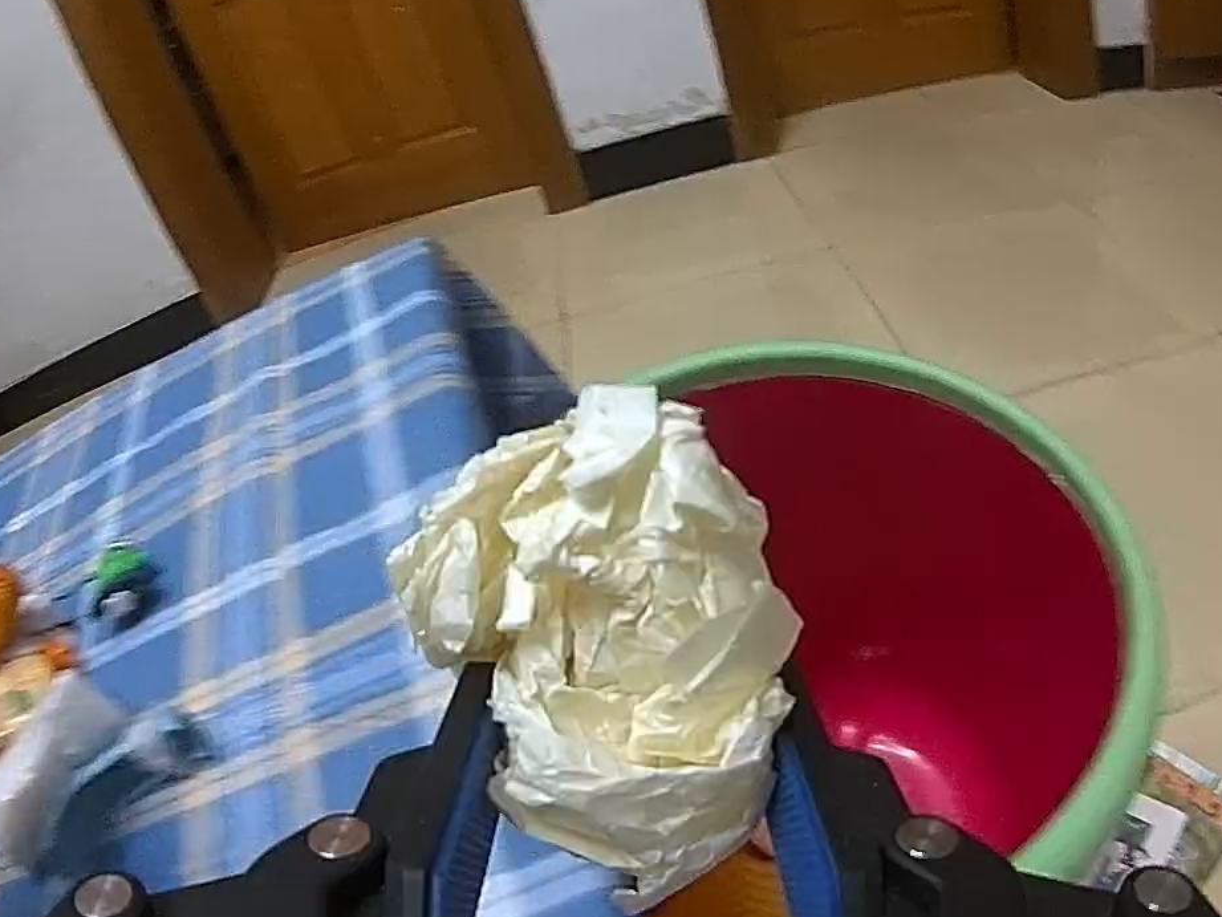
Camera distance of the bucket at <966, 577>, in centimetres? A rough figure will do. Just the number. 33
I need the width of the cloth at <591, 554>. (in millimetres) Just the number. 40
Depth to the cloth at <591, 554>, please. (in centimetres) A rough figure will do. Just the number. 10
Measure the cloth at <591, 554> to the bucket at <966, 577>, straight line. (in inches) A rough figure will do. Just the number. 11
